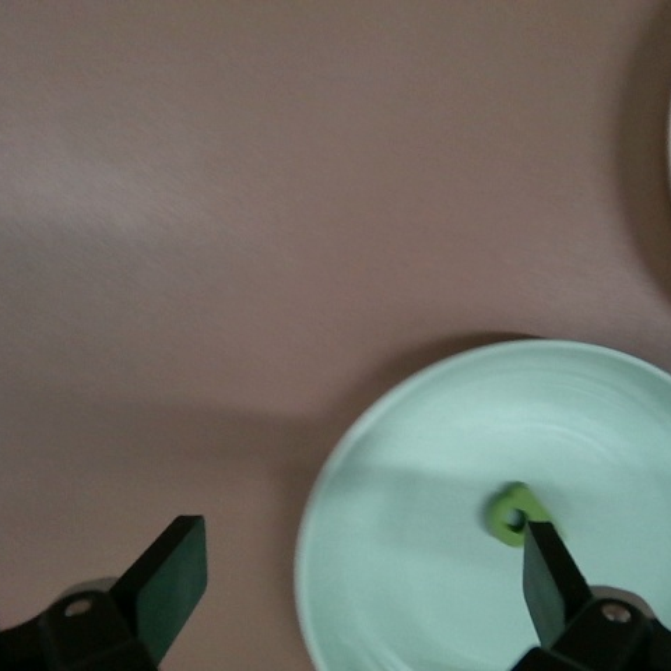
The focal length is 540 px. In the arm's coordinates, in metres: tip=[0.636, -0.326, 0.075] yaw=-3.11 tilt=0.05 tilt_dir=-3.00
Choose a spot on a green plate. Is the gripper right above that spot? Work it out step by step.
Green plate: at (645, 481)
Where the gripper would land: (367, 475)
Gap right in the image ~ 0.124 m
Gap up in the image ~ -0.010 m
Image right, in the arm's axes = (cos(yaw), sin(yaw)) = (cos(-3.11), sin(-3.11)) = (-1.000, -0.032)
Image up, in the arm's axes = (-sin(yaw), cos(yaw)) = (0.032, -1.000)
Move = gap right * image right + gap up * image up = 0.124 * (-1.000, -0.032) + (-0.010) * (0.032, -1.000) = (-0.124, 0.006) m
New position = tip + move = (0.636, -0.326) + (-0.124, 0.006) = (0.512, -0.320) m
Length of the move = sqrt((-0.124)**2 + 0.006**2) = 0.124 m
Lined up (within 0.02 m)? 0.124 >= 0.02, so no
